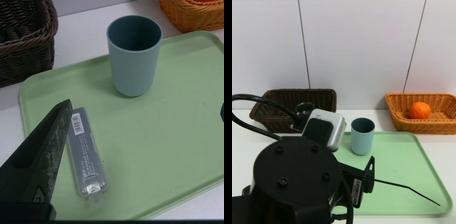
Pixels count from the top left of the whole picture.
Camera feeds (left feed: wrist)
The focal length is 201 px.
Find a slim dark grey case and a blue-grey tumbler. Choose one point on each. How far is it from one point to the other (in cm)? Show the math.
Slim dark grey case: at (85, 152), depth: about 26.4 cm
Blue-grey tumbler: at (134, 55), depth: about 24.0 cm
Difference across the image: about 13.6 cm
Depth difference = 26.4 - 24.0 = 2.4 cm
Total distance = sqrt(difference across the image^2 + depth difference^2) = sqrt(13.6^2 + 2.4^2) = 13.8 cm
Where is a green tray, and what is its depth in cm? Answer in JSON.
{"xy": [180, 146], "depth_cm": 28.8}
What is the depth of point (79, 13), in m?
0.452
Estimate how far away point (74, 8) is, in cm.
44.2
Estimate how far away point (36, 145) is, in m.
0.086
